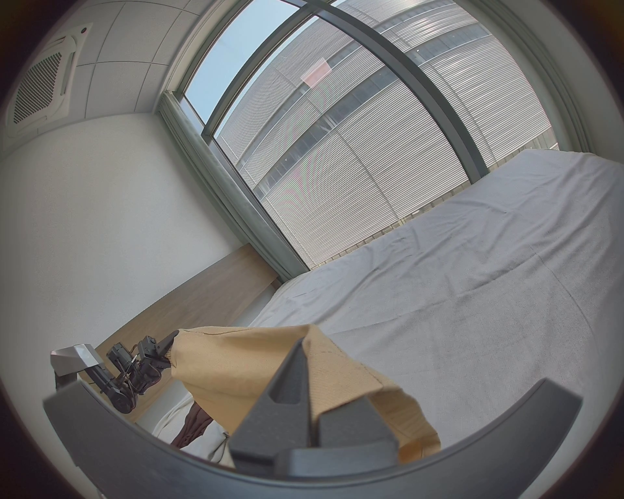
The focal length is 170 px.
1. What's the distance from my viewpoint to pixel (209, 262)? Use a full sentence.
In camera coordinates, pixel (209, 262) has a depth of 115.8 cm.
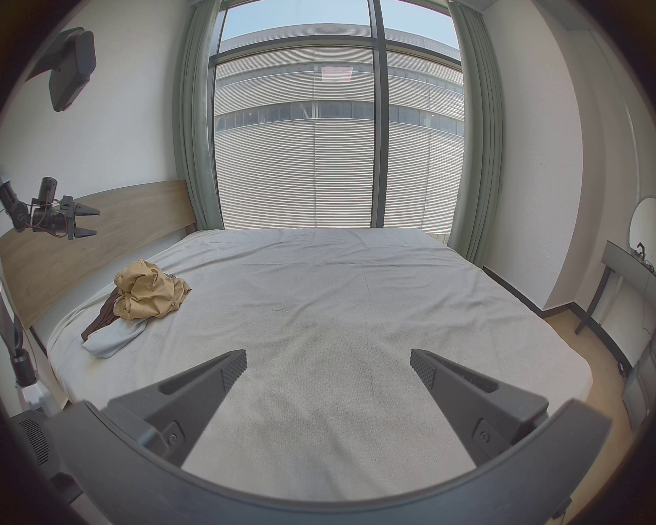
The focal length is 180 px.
2. What's the distance from my viewpoint to pixel (191, 159)? Use a full sentence.
In camera coordinates, pixel (191, 159) has a depth of 109.0 cm.
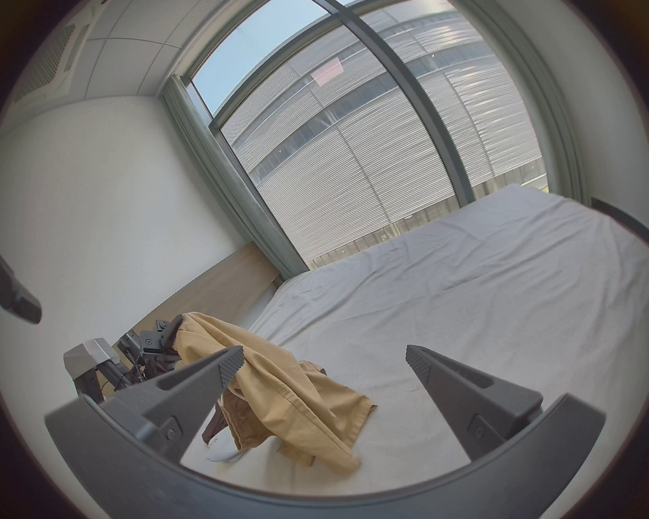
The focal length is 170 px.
3. What's the distance from my viewpoint to pixel (191, 340)? Use a full sentence.
In camera coordinates, pixel (191, 340) has a depth of 18.8 cm.
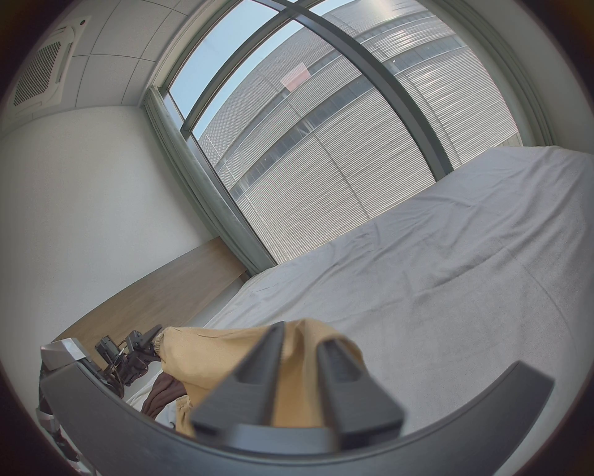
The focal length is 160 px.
4. What's the distance from my viewpoint to pixel (299, 274)? Use a full sentence.
In camera coordinates, pixel (299, 274) has a depth of 77.3 cm.
